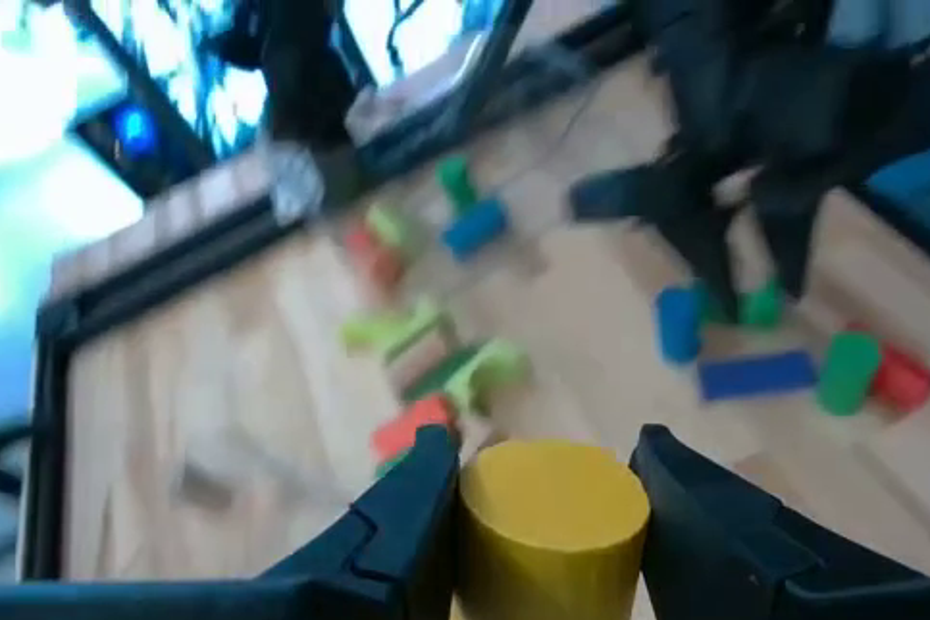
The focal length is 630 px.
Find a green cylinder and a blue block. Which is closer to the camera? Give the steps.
Green cylinder: pixel (852, 362), depth ≈ 36.4 cm
Blue block: pixel (480, 228), depth ≈ 56.8 cm
Depths: 36.4 < 56.8
Answer: green cylinder
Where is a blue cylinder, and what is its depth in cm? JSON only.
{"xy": [680, 301], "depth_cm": 41.9}
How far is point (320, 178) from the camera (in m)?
0.648
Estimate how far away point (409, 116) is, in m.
0.677
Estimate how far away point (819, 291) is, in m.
0.461
